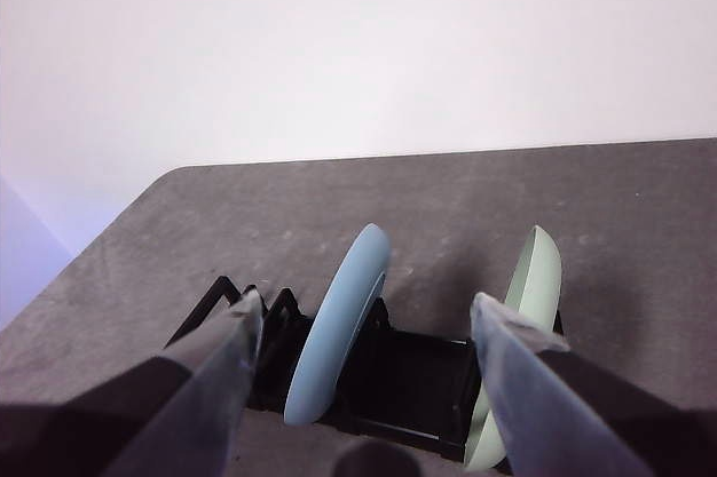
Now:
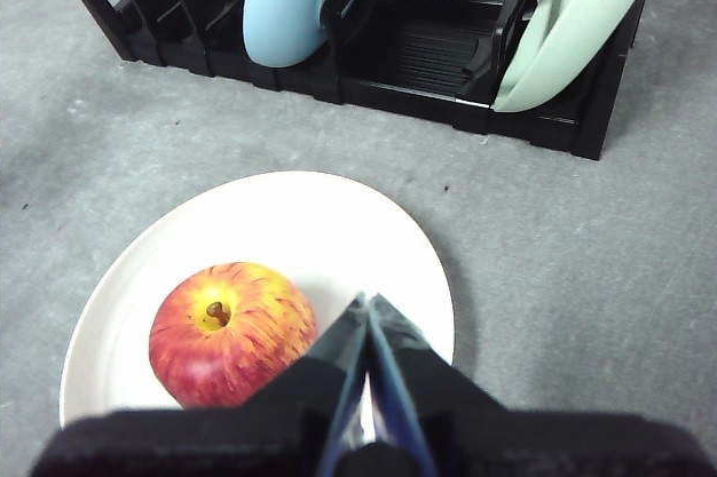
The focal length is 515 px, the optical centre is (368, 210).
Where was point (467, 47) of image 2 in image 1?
[446, 378]
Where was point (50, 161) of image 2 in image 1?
out of view
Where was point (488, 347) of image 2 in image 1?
out of view
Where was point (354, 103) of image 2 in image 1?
[367, 434]
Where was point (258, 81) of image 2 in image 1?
hidden
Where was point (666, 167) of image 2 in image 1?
out of view
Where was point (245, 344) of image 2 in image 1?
out of view
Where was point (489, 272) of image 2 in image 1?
out of view
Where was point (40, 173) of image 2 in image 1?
out of view
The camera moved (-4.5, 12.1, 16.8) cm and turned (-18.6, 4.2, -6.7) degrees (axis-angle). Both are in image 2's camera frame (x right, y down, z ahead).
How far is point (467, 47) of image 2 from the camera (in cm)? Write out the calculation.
Match in image 1: (446, 378)
Lens distortion: small
Without the rotation = (446, 378) rotated by (18.6, -4.2, 6.7) degrees = (395, 210)
Shift in y = 210 - 47 = 163 px
Pixels from centre = 210 - 210 = 0 px
Depth = (focal length * move down - pixels from centre * move ahead) / shift = (515 * 12.1 - 0 * 16.8) / 163 = (6231.5 - 0) / 163 = 6231.5 / 163 = 38.2 cm
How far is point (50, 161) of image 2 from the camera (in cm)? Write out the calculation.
Match in image 1: out of view, so can't triangulate
Depth by eye: about 39.4 cm
